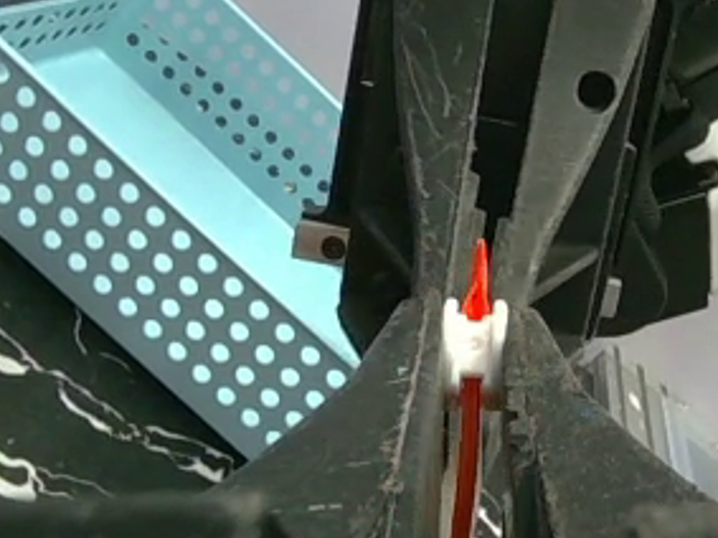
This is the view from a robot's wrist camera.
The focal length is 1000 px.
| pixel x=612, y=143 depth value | 8.0 in |
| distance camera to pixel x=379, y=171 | 8.6 in |
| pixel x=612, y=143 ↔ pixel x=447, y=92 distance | 1.6 in |
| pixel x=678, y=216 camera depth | 12.8 in |
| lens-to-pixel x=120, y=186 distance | 17.1 in |
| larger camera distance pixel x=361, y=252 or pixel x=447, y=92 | Pixel x=361, y=252 |
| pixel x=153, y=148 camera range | 23.6 in |
